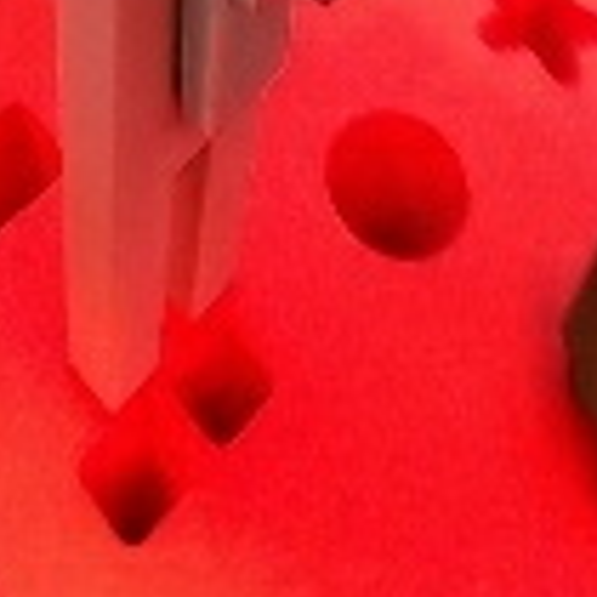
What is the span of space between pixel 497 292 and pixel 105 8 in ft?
0.409

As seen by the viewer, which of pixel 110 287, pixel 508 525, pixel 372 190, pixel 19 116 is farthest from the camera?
pixel 372 190

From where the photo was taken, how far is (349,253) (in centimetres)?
21.6

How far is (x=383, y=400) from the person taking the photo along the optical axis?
200mm

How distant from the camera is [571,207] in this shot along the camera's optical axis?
0.231 m

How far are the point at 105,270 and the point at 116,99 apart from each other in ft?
0.106

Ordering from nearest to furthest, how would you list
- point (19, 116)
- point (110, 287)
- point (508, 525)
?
point (110, 287)
point (508, 525)
point (19, 116)

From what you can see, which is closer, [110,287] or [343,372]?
[110,287]

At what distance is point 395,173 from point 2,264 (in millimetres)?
108

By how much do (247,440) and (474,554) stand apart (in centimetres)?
4.8

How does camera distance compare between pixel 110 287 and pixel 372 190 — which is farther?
pixel 372 190

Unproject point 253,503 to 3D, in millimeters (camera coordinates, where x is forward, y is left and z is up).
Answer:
(186, 10, -31)

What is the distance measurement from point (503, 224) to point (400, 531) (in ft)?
0.222

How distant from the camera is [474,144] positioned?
0.236 meters

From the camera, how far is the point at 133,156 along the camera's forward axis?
0.456 ft

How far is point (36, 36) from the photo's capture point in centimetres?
23.2

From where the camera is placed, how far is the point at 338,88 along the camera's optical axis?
23.8 cm

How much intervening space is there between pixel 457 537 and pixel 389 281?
0.154ft

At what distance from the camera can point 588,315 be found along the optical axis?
0.630ft

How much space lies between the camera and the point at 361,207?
0.254 meters

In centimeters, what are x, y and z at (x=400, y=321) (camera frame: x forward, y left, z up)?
(21.0, -2.2, -0.4)

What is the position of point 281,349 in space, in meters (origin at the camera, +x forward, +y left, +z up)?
(0.202, 0.004, -0.008)
